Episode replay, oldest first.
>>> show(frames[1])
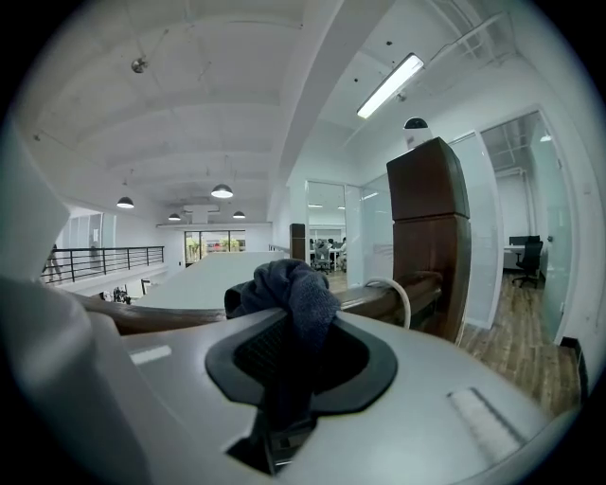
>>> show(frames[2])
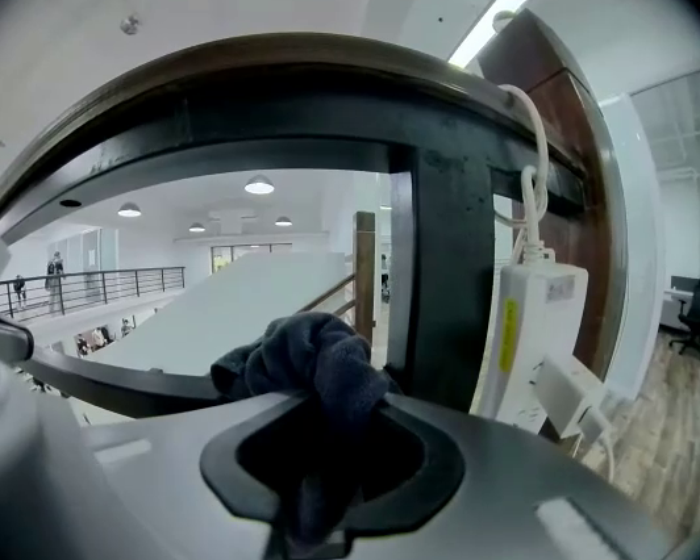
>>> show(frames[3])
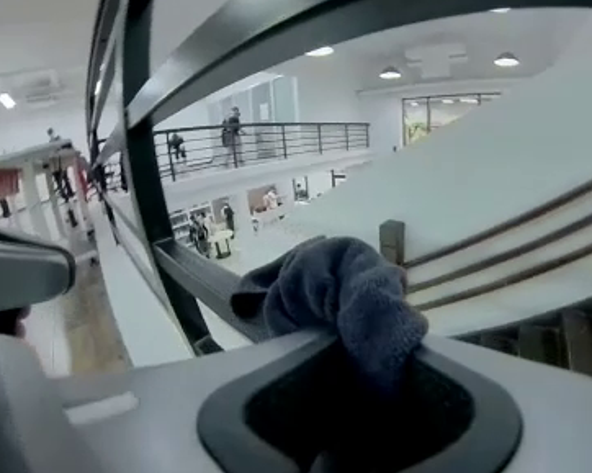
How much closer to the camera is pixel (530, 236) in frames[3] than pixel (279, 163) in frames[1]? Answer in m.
0.76 m
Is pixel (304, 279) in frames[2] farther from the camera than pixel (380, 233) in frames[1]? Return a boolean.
false
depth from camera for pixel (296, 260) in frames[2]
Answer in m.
1.48 m
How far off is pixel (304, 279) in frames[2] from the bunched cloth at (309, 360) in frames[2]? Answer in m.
1.42 m
